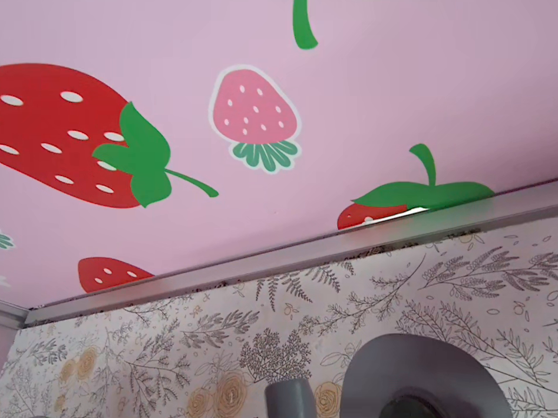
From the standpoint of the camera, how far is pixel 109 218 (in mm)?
456

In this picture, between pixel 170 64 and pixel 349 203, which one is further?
pixel 349 203

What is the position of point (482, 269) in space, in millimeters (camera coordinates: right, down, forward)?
(156, 43, 286)

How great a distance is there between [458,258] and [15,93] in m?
0.357

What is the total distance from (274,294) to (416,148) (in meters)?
0.193

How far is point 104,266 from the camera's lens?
22.01 inches

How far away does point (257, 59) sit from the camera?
263 millimetres

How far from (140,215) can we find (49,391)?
29.8 centimetres

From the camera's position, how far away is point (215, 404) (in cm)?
37.8

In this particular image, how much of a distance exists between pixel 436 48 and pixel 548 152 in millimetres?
128

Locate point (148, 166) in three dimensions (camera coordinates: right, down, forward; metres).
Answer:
(-0.114, -0.034, 0.371)

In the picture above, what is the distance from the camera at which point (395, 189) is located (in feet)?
1.125

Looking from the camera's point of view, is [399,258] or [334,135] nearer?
[334,135]

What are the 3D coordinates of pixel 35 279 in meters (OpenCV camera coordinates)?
(-0.361, 0.102, 0.631)

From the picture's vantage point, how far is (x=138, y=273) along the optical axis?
565mm

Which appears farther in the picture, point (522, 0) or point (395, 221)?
point (395, 221)

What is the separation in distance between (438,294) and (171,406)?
0.953 ft

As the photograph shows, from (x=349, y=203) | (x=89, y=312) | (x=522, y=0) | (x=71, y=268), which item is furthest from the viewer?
(x=89, y=312)

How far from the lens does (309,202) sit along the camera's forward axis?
0.377 metres

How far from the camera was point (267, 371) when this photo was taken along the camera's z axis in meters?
0.361

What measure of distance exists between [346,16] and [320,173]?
135mm

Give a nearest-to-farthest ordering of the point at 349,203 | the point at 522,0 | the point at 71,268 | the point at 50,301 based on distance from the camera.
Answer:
1. the point at 522,0
2. the point at 349,203
3. the point at 71,268
4. the point at 50,301

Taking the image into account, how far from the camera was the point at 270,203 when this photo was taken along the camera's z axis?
15.22 inches
